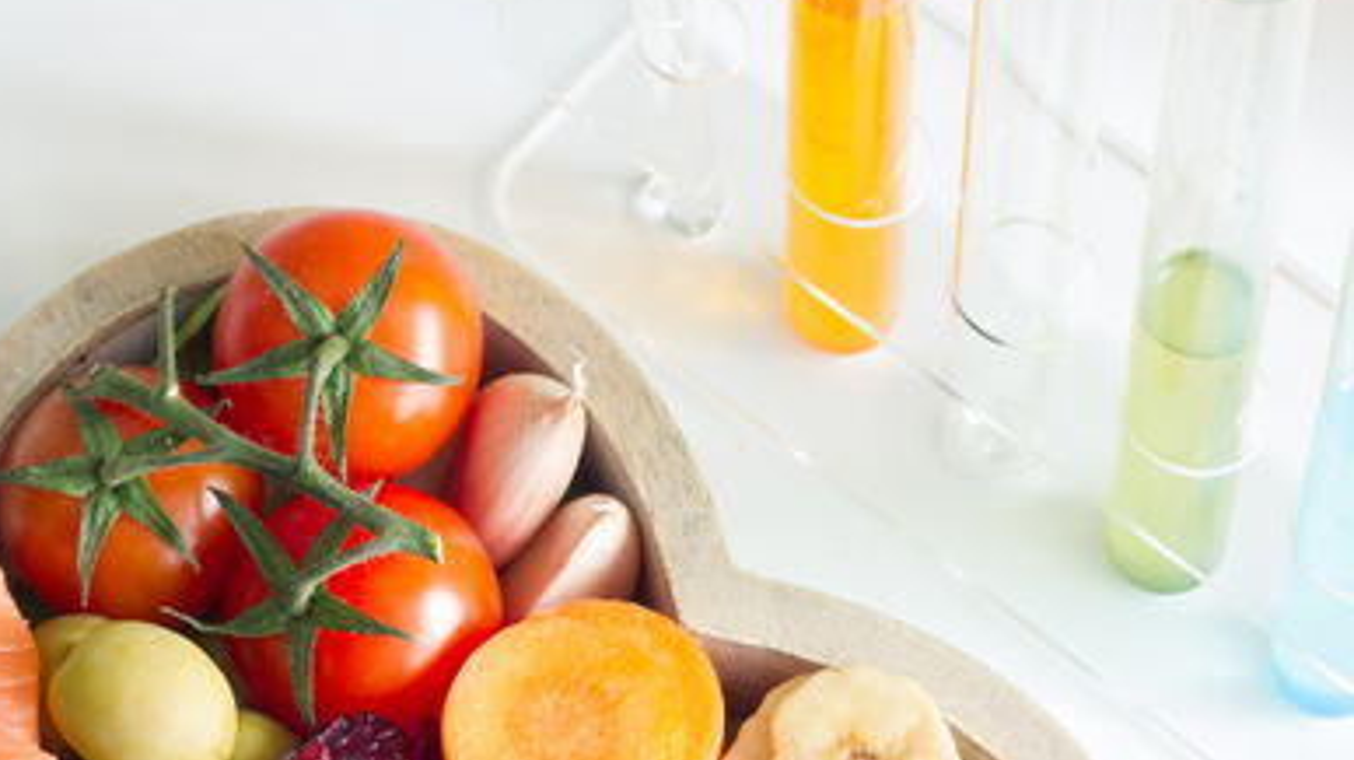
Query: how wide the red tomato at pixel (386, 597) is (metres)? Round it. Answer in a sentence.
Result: The true width of the red tomato at pixel (386, 597) is 0.04 m.
